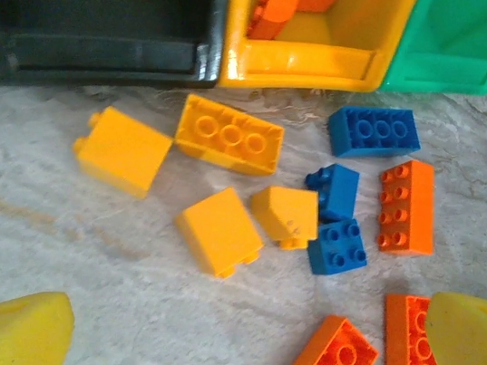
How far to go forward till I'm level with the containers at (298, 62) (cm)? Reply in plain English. The approach depth from the fingertips to the containers at (298, 62) is about 16.5 cm.
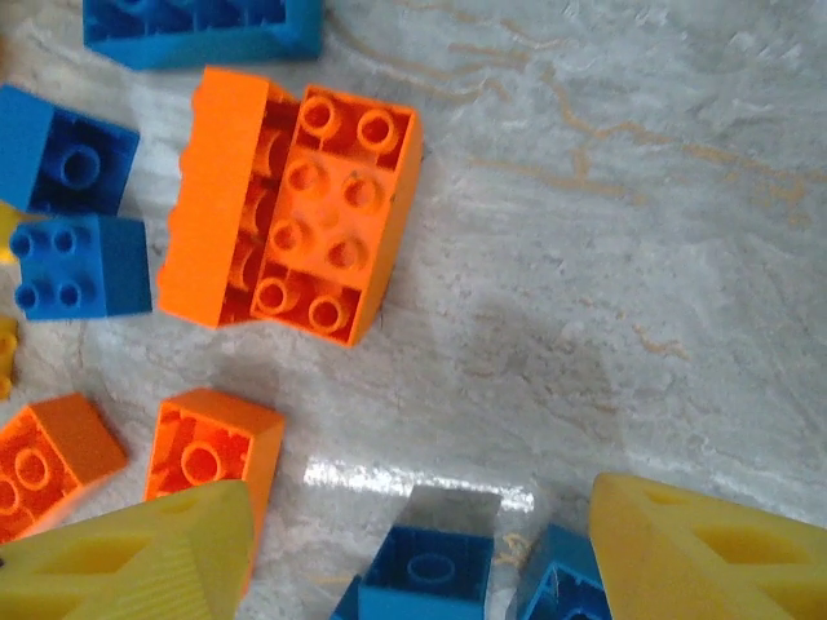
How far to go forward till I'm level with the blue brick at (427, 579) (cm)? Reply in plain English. The approach depth from the fingertips to the blue brick at (427, 579) is about 1.9 cm.
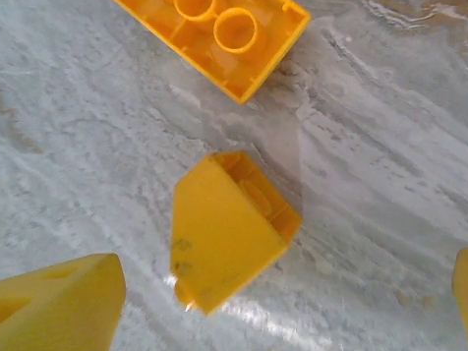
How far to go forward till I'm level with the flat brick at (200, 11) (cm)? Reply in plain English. The approach depth from the fingertips to the flat brick at (200, 11) is about 4.9 cm.
